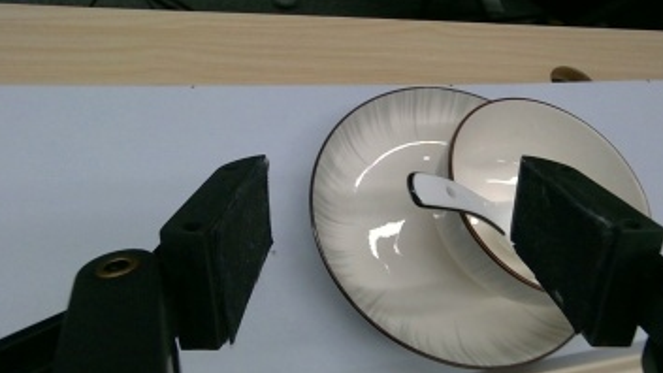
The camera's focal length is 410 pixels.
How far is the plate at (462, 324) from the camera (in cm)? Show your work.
Physical span ≈ 16.8 cm
Opposite edges: (373, 100), (474, 366)
Span in pixels = √((474 − 373)² + (366 − 100)²) = 285 px
Depth = focal length × physical span ÷ span in pixels = 410 × 16.8 ÷ 285 = 24.2 cm
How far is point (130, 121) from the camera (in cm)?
26.2
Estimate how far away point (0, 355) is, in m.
0.059
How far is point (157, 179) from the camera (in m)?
0.246
